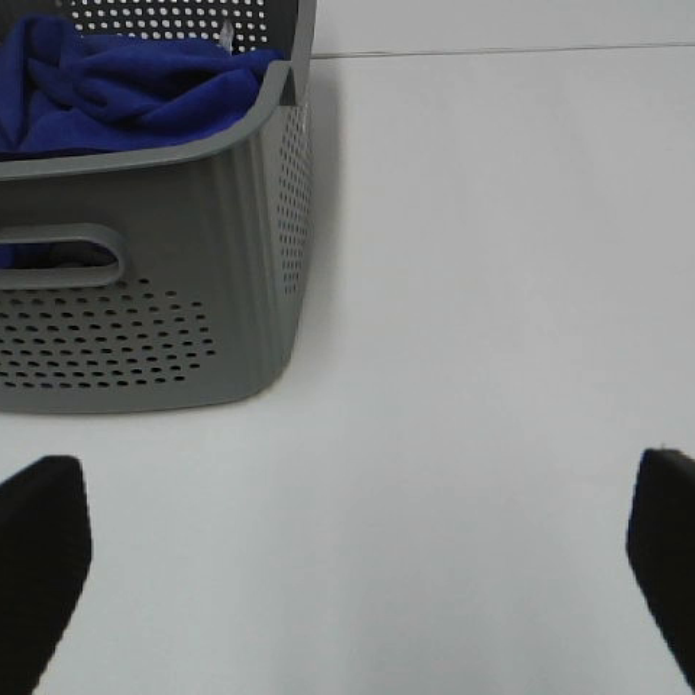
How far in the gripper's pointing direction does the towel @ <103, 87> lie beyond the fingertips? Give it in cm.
41.3
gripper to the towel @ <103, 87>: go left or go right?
left
